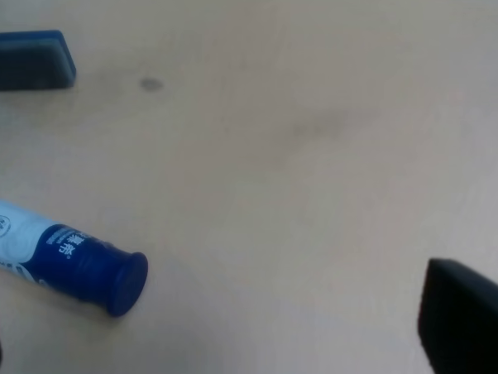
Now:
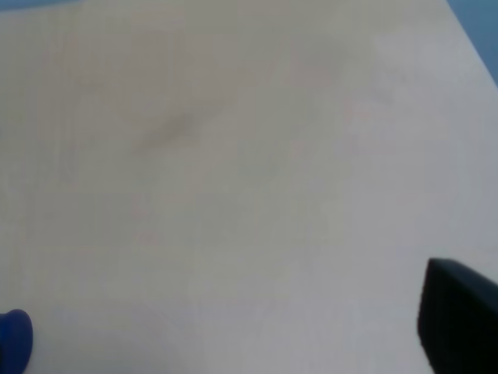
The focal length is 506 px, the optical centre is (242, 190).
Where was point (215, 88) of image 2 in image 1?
[375, 96]
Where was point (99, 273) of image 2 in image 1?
[217, 243]
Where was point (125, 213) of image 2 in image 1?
[255, 194]
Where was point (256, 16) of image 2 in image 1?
[438, 34]
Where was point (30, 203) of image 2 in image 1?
[173, 160]
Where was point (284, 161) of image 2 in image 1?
[428, 189]
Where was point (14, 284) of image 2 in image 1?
[141, 228]
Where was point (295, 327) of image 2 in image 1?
[395, 361]
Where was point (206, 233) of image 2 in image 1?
[327, 237]
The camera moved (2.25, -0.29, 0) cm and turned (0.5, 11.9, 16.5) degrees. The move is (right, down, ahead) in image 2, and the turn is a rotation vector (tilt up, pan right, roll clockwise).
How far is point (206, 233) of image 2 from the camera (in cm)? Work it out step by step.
Same point in image 1: (327, 237)
Lens distortion: small
Without the rotation = (327, 237) rotated by (-0.5, -11.9, -16.5) degrees = (233, 230)
Shift in x = 233 - 206 = 27 px
Pixels from centre = 233 - 242 = -9 px
Depth = (focal length * move right - pixels from centre * move ahead) / shift = (506 * 2.25 - (-9) * 0) / 27 = (1138.5 - 0) / 27 = 1138.5 / 27 = 42.2 cm
